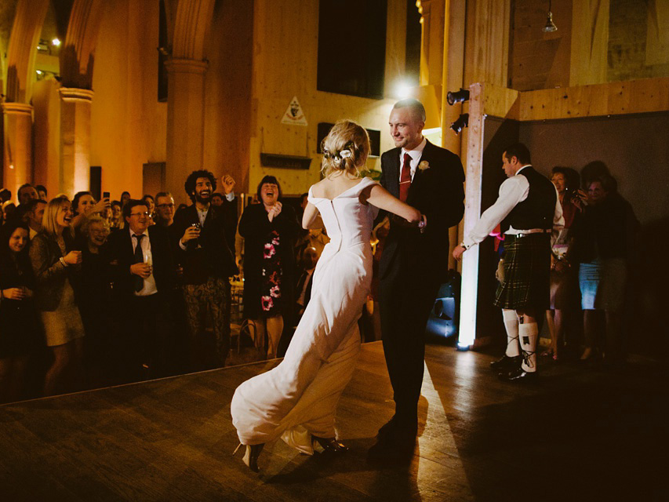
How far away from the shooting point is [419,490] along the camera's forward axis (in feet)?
9.67

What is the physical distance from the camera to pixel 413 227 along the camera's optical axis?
348cm

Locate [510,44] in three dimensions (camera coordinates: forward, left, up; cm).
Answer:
(637, -176, 207)

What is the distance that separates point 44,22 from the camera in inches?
749

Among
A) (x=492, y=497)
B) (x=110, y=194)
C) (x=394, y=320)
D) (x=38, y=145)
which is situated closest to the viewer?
(x=492, y=497)

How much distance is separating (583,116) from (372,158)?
7276 millimetres

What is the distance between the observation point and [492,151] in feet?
19.4

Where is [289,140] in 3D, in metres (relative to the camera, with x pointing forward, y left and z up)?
(11.05, 0.77, 1.92)

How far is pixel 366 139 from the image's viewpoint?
10.7ft

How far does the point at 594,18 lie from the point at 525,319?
3.79 meters

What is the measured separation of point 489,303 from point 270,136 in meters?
5.95

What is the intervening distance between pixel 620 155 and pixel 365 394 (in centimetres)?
322

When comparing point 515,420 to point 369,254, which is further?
point 515,420

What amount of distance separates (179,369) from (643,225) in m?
4.12

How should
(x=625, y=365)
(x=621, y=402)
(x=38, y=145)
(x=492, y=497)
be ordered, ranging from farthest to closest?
(x=38, y=145) → (x=625, y=365) → (x=621, y=402) → (x=492, y=497)

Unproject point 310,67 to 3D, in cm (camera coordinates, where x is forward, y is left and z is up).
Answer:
(1147, 42, 329)

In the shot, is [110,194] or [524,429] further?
[110,194]

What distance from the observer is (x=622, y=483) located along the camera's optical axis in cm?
302

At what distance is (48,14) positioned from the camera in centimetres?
1872

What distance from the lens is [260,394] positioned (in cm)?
303

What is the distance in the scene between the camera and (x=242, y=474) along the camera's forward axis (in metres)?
3.10

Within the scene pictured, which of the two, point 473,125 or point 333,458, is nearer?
point 333,458

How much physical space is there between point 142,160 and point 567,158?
10231mm
